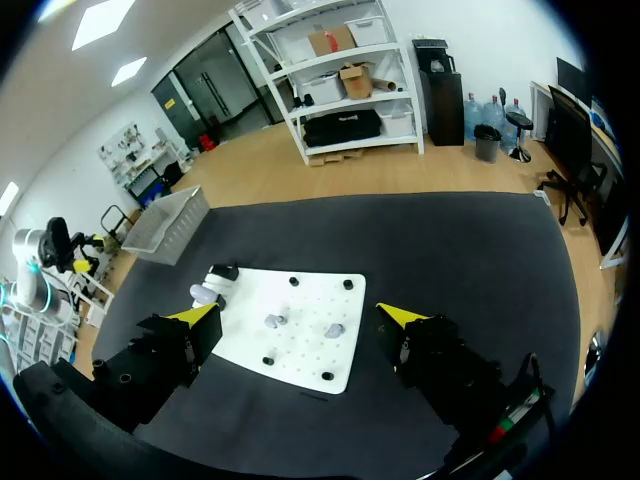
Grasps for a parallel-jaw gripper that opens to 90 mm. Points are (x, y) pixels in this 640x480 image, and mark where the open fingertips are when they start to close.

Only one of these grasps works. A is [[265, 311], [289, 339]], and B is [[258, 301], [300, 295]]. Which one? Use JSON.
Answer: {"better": "A", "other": "misses"}

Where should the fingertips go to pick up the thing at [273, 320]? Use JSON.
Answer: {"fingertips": [[261, 334], [296, 310]]}

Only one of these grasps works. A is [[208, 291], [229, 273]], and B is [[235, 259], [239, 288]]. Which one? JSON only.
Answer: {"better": "B", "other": "finger_hits_object"}

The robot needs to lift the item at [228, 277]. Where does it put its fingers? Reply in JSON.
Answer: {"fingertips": [[223, 285], [230, 264]]}

